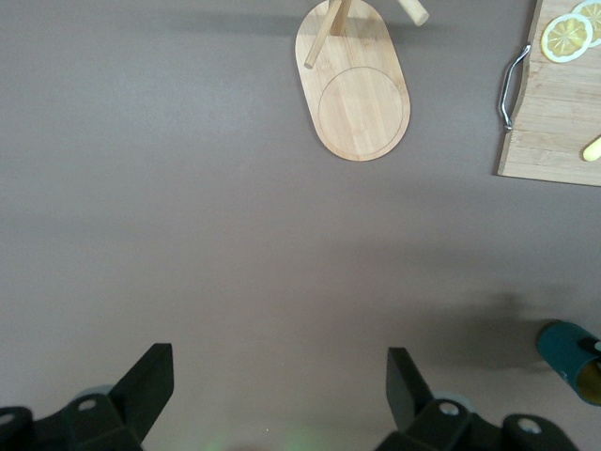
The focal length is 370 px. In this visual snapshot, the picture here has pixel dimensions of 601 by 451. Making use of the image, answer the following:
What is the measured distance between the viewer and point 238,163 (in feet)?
1.775

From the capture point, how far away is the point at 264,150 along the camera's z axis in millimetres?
536

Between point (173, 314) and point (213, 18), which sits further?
point (173, 314)

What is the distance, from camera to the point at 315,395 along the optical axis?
0.633 metres

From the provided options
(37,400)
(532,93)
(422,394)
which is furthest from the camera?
(37,400)

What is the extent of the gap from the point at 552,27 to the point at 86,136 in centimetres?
66.2

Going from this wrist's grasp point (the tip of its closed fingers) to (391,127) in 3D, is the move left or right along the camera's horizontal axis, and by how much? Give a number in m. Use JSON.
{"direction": "right", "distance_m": 0.135}

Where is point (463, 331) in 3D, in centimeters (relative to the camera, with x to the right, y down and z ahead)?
(26.4, 16.8, 59.8)

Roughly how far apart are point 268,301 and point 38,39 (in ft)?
1.644

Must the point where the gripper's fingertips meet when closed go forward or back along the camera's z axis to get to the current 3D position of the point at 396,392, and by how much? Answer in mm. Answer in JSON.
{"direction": "back", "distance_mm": 28}

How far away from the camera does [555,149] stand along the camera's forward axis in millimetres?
512

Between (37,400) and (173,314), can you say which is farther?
(37,400)

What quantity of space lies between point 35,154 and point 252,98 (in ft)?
1.118

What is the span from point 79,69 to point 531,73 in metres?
0.630

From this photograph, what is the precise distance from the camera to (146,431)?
12.6 cm

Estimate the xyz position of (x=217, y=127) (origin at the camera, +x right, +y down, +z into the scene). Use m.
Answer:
(-0.125, -0.149, 0.529)

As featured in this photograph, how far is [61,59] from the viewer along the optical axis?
0.512 metres

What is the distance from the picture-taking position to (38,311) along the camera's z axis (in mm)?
606

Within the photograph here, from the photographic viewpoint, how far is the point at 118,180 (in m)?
0.551

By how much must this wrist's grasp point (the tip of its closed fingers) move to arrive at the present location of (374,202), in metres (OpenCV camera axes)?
(0.117, -0.103, 0.386)

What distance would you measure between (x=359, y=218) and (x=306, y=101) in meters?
0.189

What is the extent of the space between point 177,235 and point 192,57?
0.261m

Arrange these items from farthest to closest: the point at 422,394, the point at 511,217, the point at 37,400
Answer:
the point at 37,400, the point at 511,217, the point at 422,394

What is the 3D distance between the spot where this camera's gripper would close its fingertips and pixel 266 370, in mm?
496

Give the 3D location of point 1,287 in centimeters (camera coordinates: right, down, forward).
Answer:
(-49.9, 9.5, 59.7)

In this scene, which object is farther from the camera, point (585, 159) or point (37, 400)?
point (37, 400)

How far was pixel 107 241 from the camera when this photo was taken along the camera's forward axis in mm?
574
